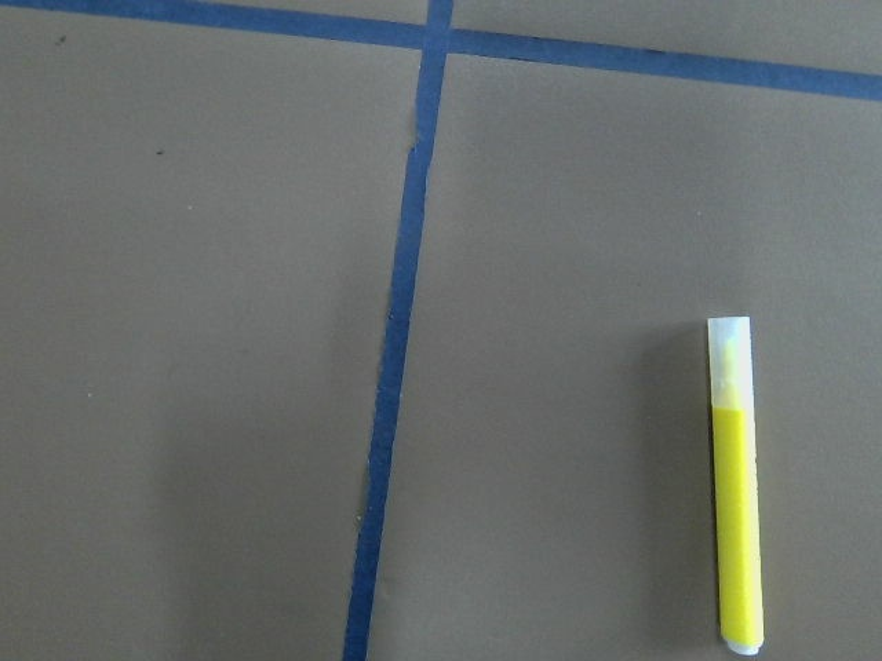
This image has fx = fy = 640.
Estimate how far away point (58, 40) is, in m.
0.273
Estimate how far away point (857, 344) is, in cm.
25.9
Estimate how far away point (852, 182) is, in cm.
25.9
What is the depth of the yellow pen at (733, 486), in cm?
24.7
